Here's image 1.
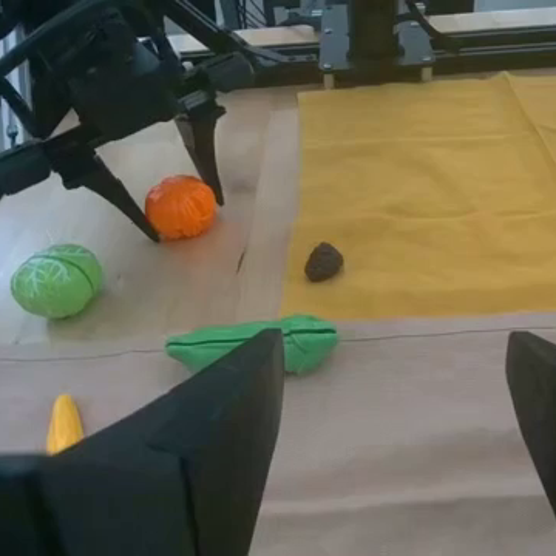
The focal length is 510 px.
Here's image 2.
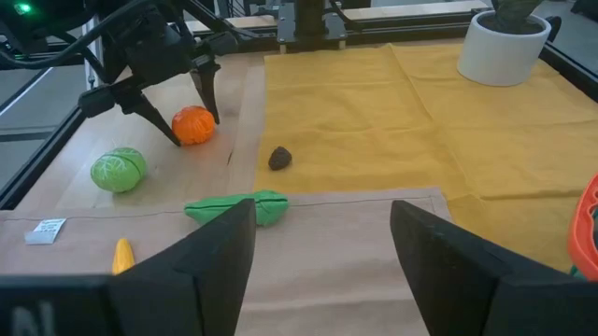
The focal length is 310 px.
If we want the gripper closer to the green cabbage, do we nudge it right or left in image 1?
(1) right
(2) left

(2)

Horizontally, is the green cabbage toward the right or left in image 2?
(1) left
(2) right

(1)

